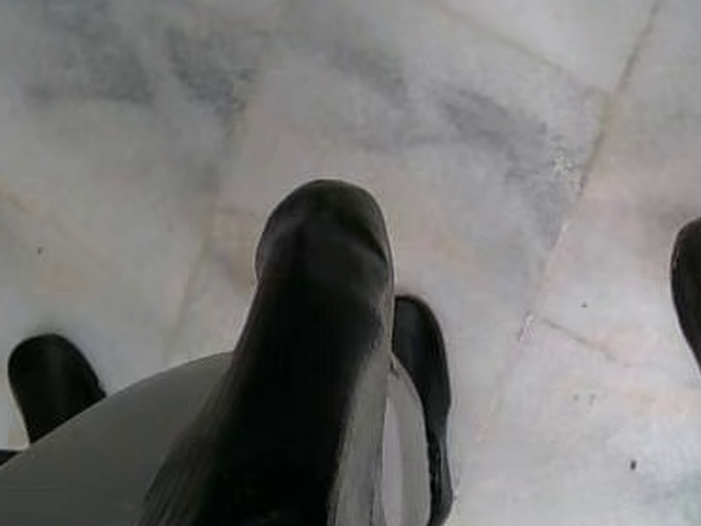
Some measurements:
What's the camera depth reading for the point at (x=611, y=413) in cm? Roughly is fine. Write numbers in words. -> sixty centimetres
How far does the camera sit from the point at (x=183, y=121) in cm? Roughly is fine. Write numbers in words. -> sixty-six centimetres
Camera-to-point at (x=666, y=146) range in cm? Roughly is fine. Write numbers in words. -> fifty-nine centimetres
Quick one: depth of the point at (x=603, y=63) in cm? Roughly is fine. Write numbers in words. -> fifty-nine centimetres
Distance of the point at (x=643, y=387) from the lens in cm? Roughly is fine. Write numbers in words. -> fifty-nine centimetres
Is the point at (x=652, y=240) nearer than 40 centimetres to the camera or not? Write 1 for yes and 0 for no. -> 0
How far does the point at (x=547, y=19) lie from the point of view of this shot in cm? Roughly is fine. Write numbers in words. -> sixty centimetres
